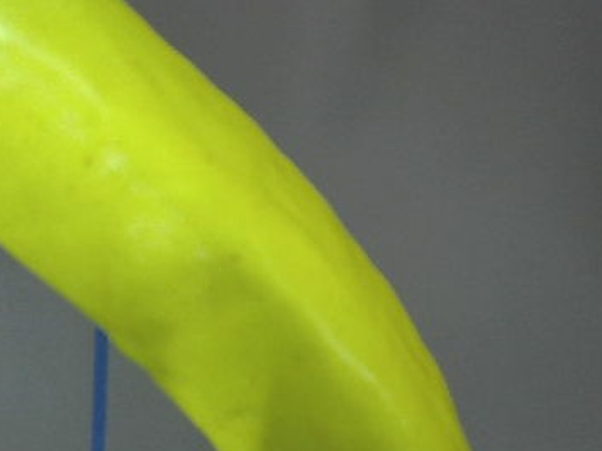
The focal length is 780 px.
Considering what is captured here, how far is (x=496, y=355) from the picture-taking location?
39.8 centimetres

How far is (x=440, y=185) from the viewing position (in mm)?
386

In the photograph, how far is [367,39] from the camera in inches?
15.03

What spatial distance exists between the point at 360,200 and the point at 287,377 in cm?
29.8

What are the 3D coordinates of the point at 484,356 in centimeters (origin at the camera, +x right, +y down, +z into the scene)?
(9.3, 6.7, 40.0)

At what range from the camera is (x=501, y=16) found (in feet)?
1.16

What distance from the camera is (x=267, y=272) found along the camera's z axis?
109 mm

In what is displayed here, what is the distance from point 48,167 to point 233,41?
1.050 feet

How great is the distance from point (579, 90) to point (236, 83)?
0.17m

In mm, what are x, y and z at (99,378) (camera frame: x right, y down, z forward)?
(-128, 97, 510)

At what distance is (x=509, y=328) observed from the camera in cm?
39.1

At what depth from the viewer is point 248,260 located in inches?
4.27

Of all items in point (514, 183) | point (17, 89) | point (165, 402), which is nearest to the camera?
point (17, 89)

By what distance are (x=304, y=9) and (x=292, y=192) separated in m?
0.29

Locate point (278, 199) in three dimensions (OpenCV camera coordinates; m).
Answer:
(-0.003, -0.004, 0.115)

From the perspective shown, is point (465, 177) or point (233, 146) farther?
point (465, 177)

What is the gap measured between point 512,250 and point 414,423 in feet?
0.92

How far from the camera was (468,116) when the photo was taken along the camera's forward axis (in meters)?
0.37

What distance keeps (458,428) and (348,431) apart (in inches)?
0.96

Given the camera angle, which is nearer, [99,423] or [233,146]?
[233,146]

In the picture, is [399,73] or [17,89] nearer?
[17,89]

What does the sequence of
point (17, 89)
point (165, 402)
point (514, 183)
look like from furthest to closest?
point (165, 402) > point (514, 183) > point (17, 89)

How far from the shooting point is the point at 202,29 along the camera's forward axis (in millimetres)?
416
